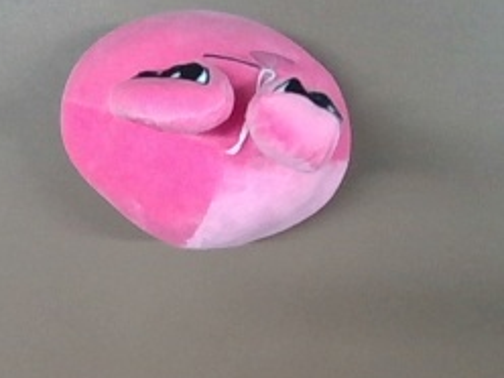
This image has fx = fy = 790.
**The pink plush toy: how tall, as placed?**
approximately 18.3 centimetres

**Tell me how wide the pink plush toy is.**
approximately 16.4 centimetres

